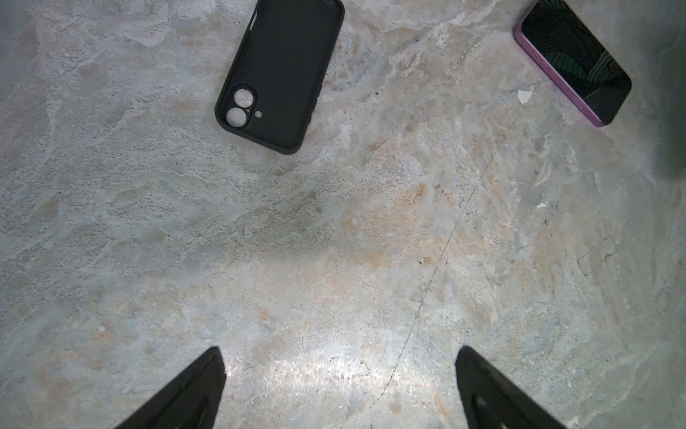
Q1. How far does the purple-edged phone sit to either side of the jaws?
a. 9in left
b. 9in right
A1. b. 9in right

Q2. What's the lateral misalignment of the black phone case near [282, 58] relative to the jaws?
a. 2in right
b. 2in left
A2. b. 2in left

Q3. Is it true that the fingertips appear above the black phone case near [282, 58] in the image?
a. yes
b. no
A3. b. no

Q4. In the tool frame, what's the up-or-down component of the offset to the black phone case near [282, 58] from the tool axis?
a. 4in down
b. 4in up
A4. b. 4in up

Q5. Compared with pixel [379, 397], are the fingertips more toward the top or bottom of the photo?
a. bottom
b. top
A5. b. top

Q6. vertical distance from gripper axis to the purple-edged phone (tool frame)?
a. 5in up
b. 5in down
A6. a. 5in up

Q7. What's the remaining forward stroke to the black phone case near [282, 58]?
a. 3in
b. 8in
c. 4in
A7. b. 8in

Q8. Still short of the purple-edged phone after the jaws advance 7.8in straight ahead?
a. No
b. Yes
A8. b. Yes

